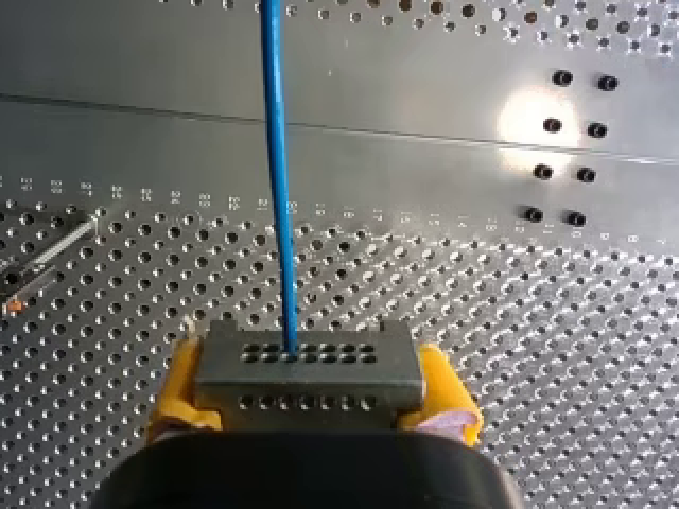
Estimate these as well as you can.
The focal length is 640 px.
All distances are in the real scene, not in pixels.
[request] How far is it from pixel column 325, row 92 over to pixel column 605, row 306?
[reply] about 10.0 in
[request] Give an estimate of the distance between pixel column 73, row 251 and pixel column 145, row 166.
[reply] about 3.2 in
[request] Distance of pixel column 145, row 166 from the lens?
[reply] about 16.7 in
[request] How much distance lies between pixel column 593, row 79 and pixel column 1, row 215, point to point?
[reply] about 16.0 in
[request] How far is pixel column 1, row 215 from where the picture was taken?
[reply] about 17.0 in
